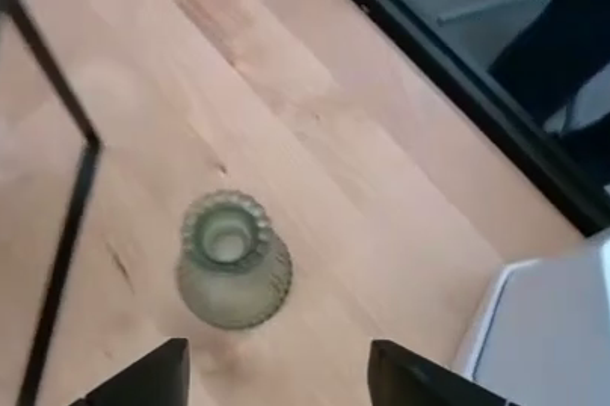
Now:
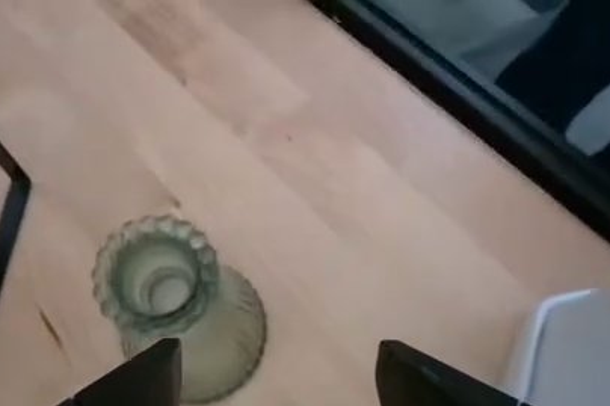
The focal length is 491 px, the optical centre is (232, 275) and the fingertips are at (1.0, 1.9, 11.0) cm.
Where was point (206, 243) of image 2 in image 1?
[263, 213]
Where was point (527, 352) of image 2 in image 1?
[488, 309]
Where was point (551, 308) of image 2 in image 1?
[512, 272]
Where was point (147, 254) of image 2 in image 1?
[217, 217]
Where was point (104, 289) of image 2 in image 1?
[191, 241]
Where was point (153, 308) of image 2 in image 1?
[215, 255]
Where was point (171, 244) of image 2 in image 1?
[237, 212]
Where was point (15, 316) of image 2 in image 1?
[91, 252]
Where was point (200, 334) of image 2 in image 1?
[248, 278]
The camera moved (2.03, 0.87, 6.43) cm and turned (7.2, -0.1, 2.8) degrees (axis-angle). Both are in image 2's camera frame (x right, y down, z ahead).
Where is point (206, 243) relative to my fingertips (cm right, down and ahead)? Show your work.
Match in image 1: (263, 213)
Lens distortion: small
With the camera's turn undone = (263, 213) rotated by (-7.2, 0.1, -2.8) degrees = (262, 274)
Parallax in x = 262 - 206 = 56 px
Pixels from centre = 262 - 232 = 30 px
Depth = (focal length * move right - pixels from centre * move ahead) / parallax = (491 * 2.03 - 30 * 6.43) / 56 = (996.73 - 192.9) / 56 = 803.83 / 56 = 14.4 cm
Right of the camera = (x - centre x) * depth / focal length = (206 - 232) * 14.4 / 491 = -0.8 cm
Down from the camera = (y - centre y) * depth / focal length = (243 - 275) * 14.4 / 491 = -0.9 cm
From the fingertips = (right, down, depth) - fingertips = (-0.8, -0.9, 14.4) - (1.0, 1.9, 11.0) = (-1.8, -2.8, 3.4) cm
Would the fingertips close on that exact spot? no
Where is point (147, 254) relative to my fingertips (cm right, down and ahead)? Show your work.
Match in image 1: (217, 217)
Lens distortion: small
With the camera's turn undone = (217, 217) rotated by (-7.2, 0.1, -2.8) degrees = (217, 280)
Parallax in x = 217 - 147 = 70 px
Pixels from centre = 217 - 232 = -15 px
Depth = (focal length * move right - pixels from centre * move ahead) / parallax = (491 * 2.03 - (-15) * 6.43) / 70 = (996.73 - (-96.45)) / 70 = 1093.18 / 70 = 15.6 cm
Right of the camera = (x - centre x) * depth / focal length = (147 - 232) * 15.6 / 491 = -2.7 cm
Down from the camera = (y - centre y) * depth / focal length = (254 - 275) * 15.6 / 491 = -0.7 cm
From the fingertips = (right, down, depth) - fingertips = (-2.7, -0.7, 15.6) - (1.0, 1.9, 11.0) = (-3.7, -2.6, 4.6) cm
Would the fingertips close on that exact spot? no
